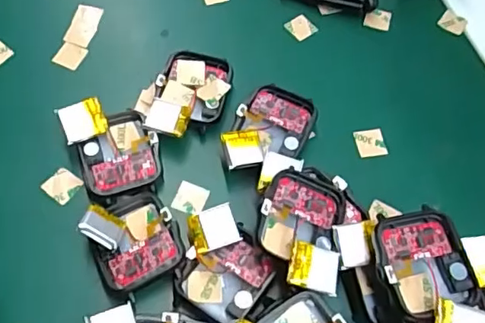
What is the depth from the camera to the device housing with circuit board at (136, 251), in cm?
24.6
